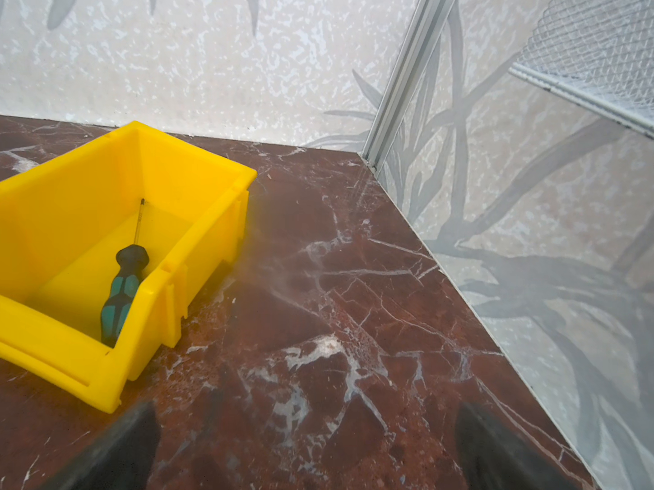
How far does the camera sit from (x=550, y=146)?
0.34 metres

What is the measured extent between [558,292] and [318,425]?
282 millimetres

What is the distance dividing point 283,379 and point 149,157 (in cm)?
21.7

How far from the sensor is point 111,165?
0.25 m

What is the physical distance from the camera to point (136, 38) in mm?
372

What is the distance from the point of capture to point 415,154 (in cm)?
50.8

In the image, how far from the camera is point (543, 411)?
277mm

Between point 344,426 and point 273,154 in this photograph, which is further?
point 273,154

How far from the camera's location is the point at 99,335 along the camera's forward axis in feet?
0.67

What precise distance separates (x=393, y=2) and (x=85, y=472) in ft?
1.86

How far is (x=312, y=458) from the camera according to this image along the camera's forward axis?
0.643 ft

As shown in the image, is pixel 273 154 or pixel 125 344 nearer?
pixel 125 344

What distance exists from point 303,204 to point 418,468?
0.27m

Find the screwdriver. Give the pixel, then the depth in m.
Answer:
(122, 286), 0.209 m

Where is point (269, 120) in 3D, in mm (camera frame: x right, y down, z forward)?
(-98, -196, 500)

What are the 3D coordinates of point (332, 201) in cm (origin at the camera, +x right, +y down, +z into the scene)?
(0.6, -5.5, 41.4)

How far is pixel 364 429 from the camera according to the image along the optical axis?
0.718 ft

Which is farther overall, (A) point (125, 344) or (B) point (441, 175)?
(B) point (441, 175)
